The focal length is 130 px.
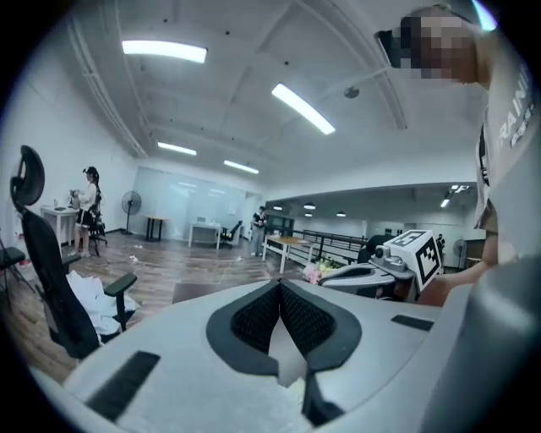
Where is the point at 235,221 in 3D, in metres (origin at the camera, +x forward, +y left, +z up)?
(5.068, 1.604, -0.224)

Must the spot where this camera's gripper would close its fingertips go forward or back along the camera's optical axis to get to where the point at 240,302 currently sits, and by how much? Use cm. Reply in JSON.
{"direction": "back", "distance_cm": 4.2}

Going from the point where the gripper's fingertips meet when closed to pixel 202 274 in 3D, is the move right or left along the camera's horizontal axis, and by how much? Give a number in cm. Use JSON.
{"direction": "left", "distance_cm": 137.0}

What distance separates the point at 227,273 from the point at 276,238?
1467 millimetres

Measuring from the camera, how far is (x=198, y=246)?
3.791m

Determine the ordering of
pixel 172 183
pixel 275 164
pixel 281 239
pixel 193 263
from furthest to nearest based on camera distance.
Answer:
pixel 275 164
pixel 172 183
pixel 281 239
pixel 193 263

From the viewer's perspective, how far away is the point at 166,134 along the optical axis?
324.3cm

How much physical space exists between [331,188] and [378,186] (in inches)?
45.84

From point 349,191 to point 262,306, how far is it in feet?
11.037

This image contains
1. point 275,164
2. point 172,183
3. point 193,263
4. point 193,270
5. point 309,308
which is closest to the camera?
point 309,308

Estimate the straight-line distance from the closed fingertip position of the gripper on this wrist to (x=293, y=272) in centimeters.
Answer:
323.8

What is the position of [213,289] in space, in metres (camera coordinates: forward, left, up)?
(0.550, 0.305, -0.364)

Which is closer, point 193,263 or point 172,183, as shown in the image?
point 193,263

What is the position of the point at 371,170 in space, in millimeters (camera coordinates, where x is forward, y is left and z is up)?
(2295, -2089, 999)

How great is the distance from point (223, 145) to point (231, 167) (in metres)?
1.055

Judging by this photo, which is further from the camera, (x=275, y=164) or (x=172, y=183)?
(x=275, y=164)

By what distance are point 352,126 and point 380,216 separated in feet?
10.839

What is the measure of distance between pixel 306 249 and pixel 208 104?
5122 mm

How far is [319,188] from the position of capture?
350.0cm

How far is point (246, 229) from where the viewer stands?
5.495m

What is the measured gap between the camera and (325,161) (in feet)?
10.777

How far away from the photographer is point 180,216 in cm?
400.7

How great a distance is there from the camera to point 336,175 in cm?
304.9

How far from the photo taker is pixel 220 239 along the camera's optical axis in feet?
14.099

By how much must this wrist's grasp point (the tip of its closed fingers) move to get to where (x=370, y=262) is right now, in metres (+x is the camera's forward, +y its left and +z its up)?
(0.085, -0.168, -0.031)

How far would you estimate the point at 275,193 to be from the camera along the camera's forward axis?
17.257ft
